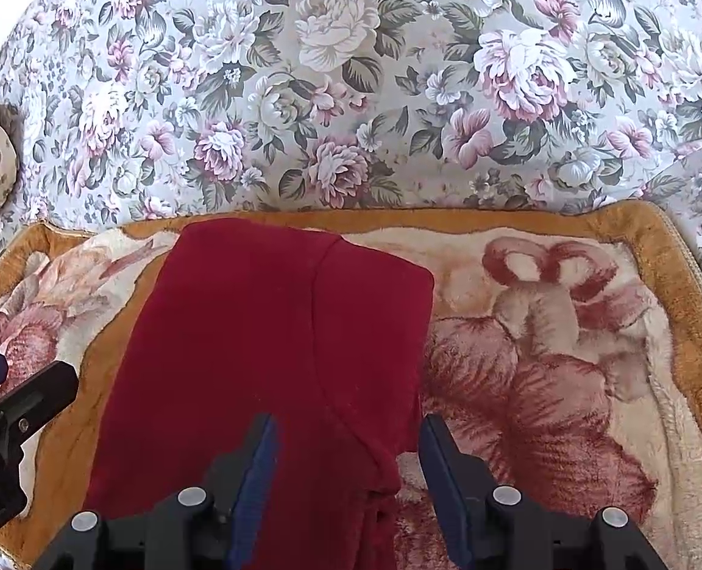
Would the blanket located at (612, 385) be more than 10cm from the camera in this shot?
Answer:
yes
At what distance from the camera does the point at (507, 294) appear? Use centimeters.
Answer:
28.7cm
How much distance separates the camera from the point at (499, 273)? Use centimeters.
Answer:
31.0cm
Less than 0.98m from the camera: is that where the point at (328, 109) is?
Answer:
yes
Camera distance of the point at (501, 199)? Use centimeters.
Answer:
40.3cm
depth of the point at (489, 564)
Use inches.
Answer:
2.2in
